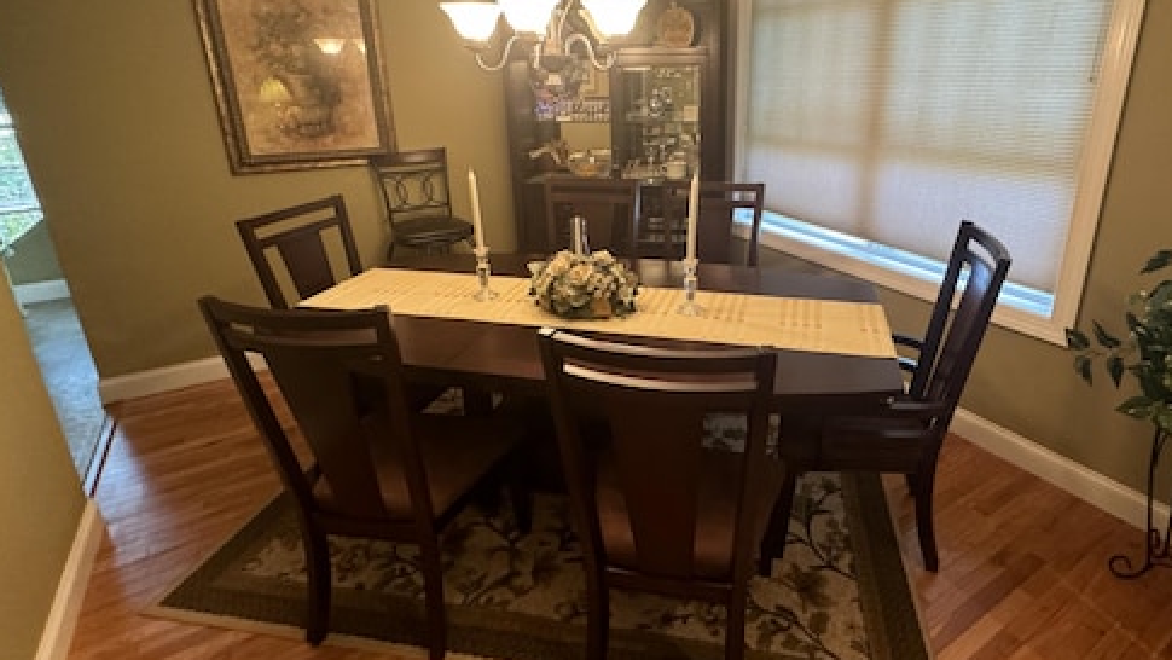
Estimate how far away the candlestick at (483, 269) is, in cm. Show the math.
Edges: (482, 245), (485, 300)
True size ≈ 19.7 cm
Apparent size = √((485 - 482)² + (300 - 245)²) = 55 px
Focal length ≈ 600 px
Depth = focal length × true size / apparent size = 600 × 19.7 / 55 = 214.9 cm
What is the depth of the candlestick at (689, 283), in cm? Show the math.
Edges: (691, 258), (690, 316)
True size ≈ 18.9 cm
Apparent size = √((691 - 690)² + (316 - 258)²) = 58 px
Depth = focal length × true size / apparent size = 600 × 18.9 / 58 = 195.5 cm
